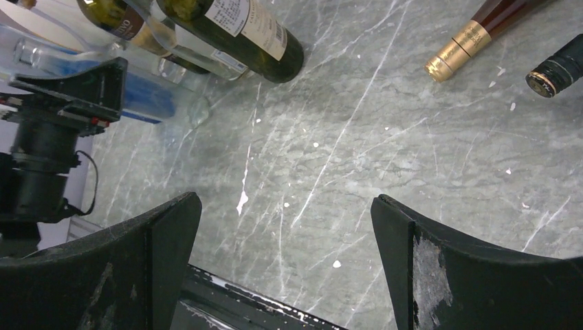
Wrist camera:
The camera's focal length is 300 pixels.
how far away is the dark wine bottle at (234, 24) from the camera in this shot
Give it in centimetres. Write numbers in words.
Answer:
Thirty-two centimetres.
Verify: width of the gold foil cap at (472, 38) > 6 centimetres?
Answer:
No.
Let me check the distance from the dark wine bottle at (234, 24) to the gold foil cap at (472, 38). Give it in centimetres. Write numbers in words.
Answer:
Twenty-five centimetres.
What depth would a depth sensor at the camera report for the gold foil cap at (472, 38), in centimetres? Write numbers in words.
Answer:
Thirty centimetres.
